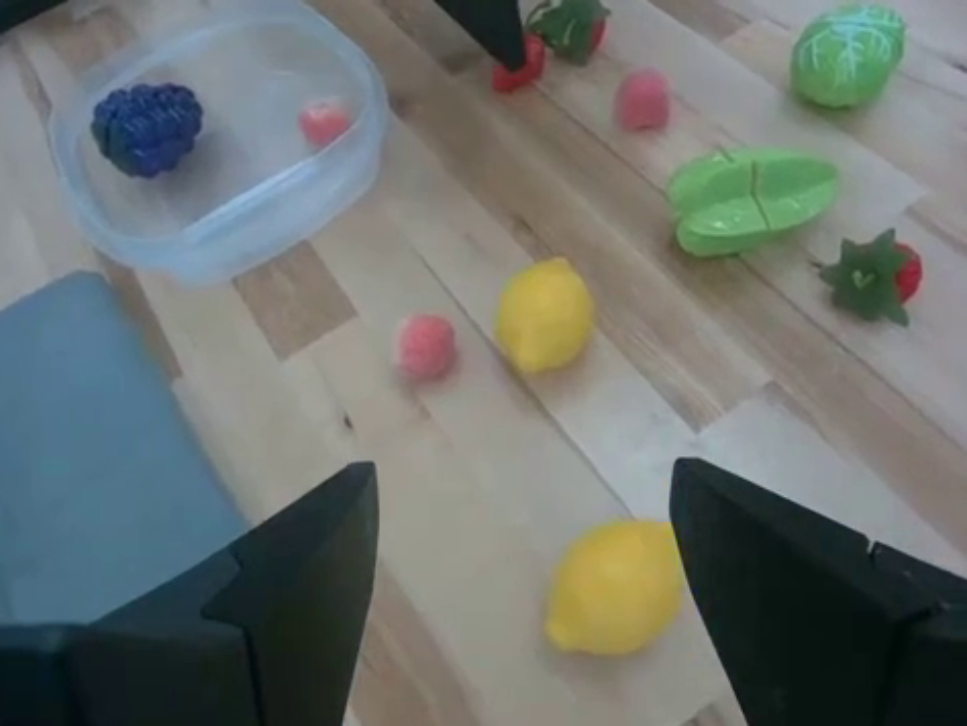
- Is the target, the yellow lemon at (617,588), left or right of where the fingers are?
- Right, as far as I can tell.
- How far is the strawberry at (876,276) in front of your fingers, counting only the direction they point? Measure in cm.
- 17.6 cm or so.
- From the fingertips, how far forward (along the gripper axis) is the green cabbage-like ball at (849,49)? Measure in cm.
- About 26.0 cm along the axis.
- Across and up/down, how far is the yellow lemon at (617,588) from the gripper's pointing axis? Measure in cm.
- Shift 4.1 cm right and 9.2 cm down.
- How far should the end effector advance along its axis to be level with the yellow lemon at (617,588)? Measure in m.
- Still 0.089 m.
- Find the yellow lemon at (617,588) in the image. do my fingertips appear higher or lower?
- In the image, the fingertips appear higher than the yellow lemon at (617,588).
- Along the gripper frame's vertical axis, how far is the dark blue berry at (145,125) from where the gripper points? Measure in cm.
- Go 5.4 cm up.
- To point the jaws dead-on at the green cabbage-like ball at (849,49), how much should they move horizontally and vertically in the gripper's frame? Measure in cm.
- Shift 17.6 cm right and 8.9 cm up.
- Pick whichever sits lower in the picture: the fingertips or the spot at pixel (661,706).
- In the picture, the spot at pixel (661,706) appears lower than the fingertips.
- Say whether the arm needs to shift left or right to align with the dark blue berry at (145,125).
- Left.
